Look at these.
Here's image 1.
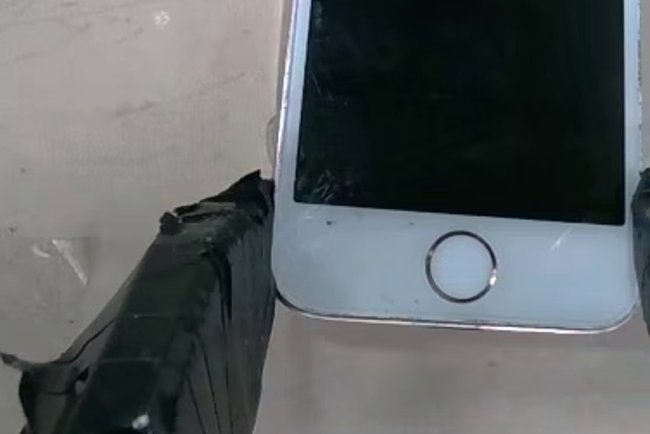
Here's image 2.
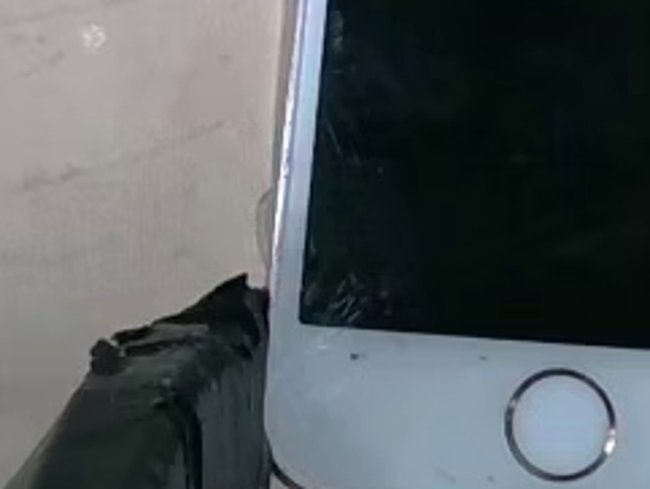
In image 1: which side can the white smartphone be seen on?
right
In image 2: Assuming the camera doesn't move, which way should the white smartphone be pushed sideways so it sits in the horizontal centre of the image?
left
